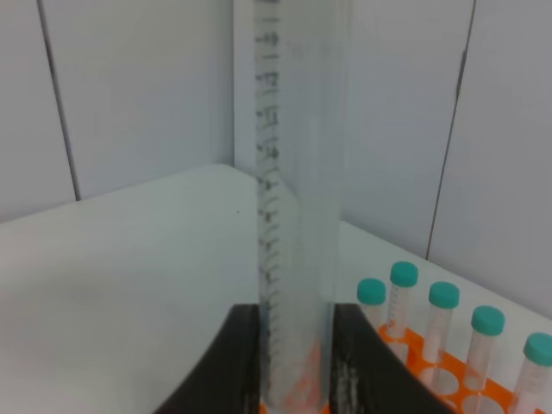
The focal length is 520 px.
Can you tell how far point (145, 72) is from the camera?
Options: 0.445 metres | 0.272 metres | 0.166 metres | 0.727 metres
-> 0.727 metres
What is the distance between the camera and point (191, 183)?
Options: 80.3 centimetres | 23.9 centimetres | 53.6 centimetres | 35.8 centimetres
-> 80.3 centimetres
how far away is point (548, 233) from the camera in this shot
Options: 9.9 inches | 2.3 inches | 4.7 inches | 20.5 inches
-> 20.5 inches
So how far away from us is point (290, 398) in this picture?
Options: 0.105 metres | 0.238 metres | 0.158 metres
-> 0.105 metres
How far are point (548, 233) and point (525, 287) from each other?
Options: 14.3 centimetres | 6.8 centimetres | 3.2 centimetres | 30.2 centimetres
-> 6.8 centimetres
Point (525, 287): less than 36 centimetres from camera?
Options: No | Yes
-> No
